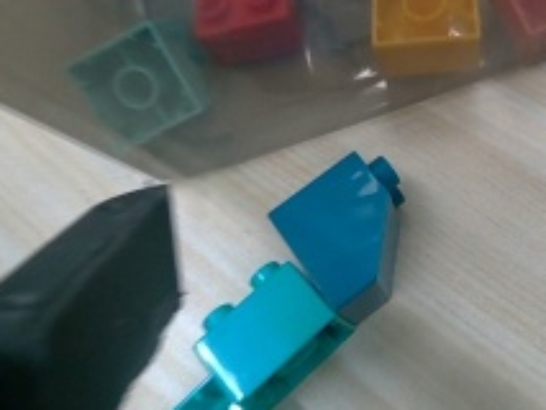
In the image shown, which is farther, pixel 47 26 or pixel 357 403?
pixel 357 403

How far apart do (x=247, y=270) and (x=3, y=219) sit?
0.093 m

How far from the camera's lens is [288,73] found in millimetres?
140

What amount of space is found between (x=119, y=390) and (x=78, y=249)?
0.062ft

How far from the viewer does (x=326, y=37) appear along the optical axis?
129 mm

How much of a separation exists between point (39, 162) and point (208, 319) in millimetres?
107

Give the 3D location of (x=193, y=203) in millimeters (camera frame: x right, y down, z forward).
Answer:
(-25, -1, 194)

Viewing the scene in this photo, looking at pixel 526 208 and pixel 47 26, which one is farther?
pixel 526 208

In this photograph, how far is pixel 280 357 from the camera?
0.137m

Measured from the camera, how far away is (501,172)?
0.537 ft

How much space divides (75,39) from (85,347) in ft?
0.216

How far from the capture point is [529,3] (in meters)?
0.135

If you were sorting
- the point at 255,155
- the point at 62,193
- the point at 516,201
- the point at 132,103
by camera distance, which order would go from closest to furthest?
the point at 132,103 < the point at 516,201 < the point at 255,155 < the point at 62,193

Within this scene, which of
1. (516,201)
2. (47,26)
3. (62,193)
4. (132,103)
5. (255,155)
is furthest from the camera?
(62,193)

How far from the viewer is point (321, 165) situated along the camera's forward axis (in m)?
0.184

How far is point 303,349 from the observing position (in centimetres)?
13.9

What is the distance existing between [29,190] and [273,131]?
0.097 meters

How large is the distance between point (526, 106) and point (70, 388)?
153 millimetres

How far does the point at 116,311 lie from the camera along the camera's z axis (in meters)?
0.075

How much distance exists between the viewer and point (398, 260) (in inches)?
6.52

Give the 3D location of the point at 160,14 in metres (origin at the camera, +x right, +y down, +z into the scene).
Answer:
(-0.021, -0.036, 0.108)

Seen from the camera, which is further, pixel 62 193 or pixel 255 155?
pixel 62 193

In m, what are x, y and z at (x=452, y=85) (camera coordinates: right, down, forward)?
(0.058, -0.039, 0.173)
